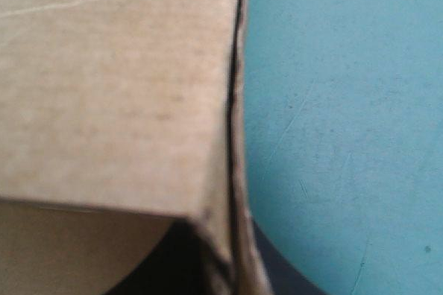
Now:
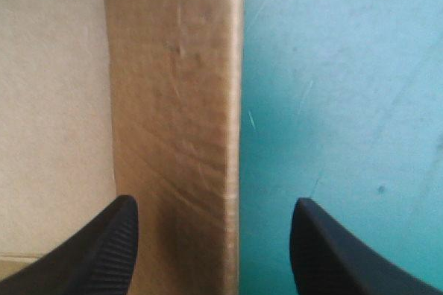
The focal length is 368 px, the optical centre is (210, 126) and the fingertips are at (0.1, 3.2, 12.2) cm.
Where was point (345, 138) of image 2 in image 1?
[385, 201]
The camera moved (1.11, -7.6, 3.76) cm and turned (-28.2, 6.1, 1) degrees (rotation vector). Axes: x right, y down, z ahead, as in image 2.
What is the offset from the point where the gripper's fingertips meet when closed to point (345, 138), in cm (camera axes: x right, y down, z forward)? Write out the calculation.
In image 1: (385, 201)
Lens distortion: small
With the camera's turn undone = (385, 201) rotated by (28.2, -6.1, -1) degrees = (342, 14)
Parallax in y = 14 - 138 = -124 px
Pixels from centre = 14 - 126 = -112 px
Depth = (focal length * move down - pixels from centre * move ahead) / parallax = (368 * (-7.6) - (-112) * 3.76) / (-124) = (-2796.8 - (-421.12)) / (-124) = -2375.68 / (-124) = 19.2 cm
Right of the camera = (x - centre x) * depth / focal length = (345 - 210) * 19.2 / 368 = 7.0 cm
Down from the camera = (y - centre y) * depth / focal length = (138 - 126) * 19.2 / 368 = 0.6 cm
From the fingertips = (right, down, depth) - fingertips = (7.0, 0.6, 19.2) - (0.1, 3.2, 12.2) = (6.9, -2.6, 7.0) cm
If I closed now, would that point be between the fingertips? no
